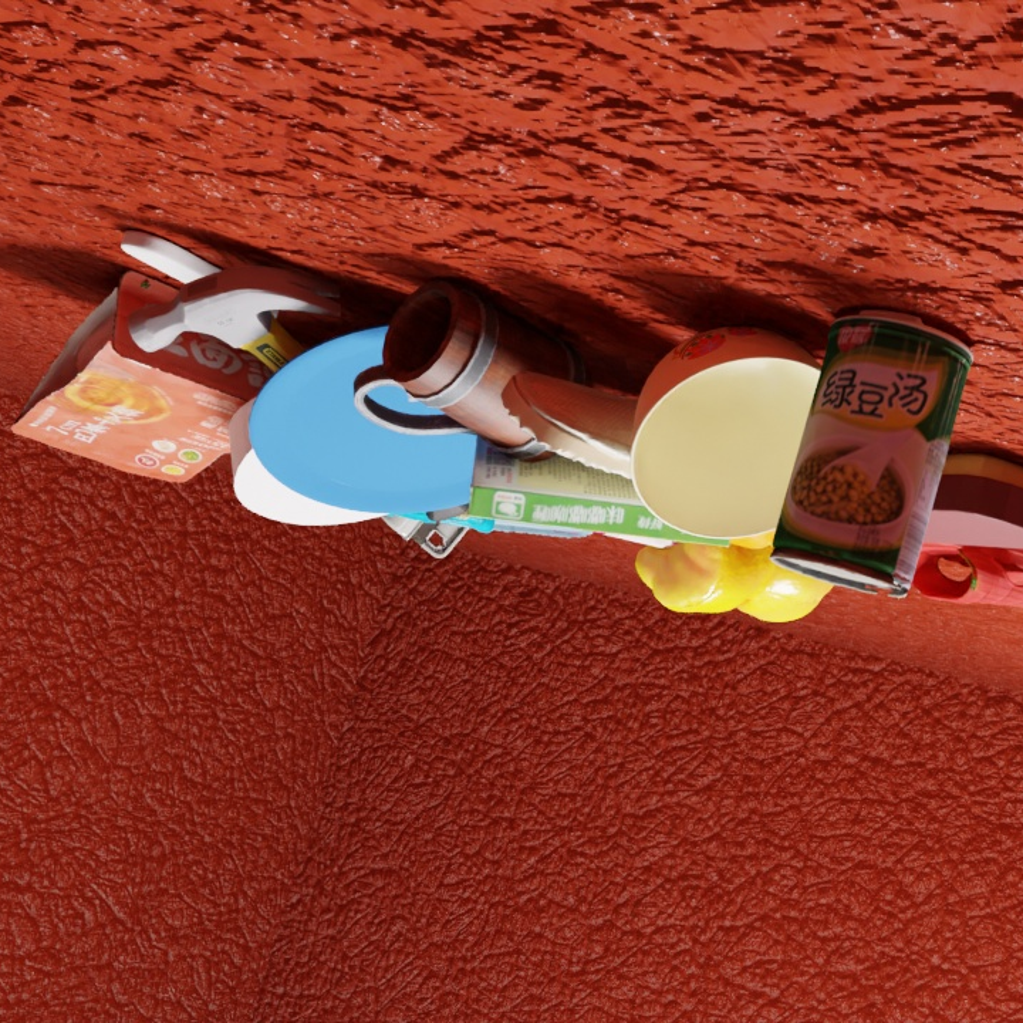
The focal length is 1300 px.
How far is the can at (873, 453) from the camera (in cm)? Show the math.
Endpoints: (907, 314), (835, 585)
Real size ≈ 13.1 cm
Apparent size = √((907 - 835)² + (585 - 314)²) = 280 px
Distance from the camera = focal length × real size / apparent size = 1300 × 13.1 / 280 = 60.8 cm
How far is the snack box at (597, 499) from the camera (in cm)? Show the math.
Endpoints: (472, 490), (728, 542)
Real size ≈ 17.5 cm
Apparent size = √((728 - 472)² + (542 - 490)²) = 261 px
Distance from the camera = focal length × real size / apparent size = 1300 × 17.5 / 261 = 87.2 cm
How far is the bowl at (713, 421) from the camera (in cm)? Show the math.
Endpoints: (727, 329), (727, 540)
Real size ≈ 11.2 cm
Apparent size = 540 - 329 = 211 px
Distance from the camera = focal length × real size / apparent size = 1300 × 11.2 / 211 = 69.0 cm
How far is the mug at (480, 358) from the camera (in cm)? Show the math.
Endpoints: (358, 377), (550, 453)
Real size ≈ 12.8 cm
Apparent size = √((550 - 358)² + (453 - 377)²) = 206 px
Distance from the camera = focal length × real size / apparent size = 1300 × 12.8 / 206 = 80.8 cm
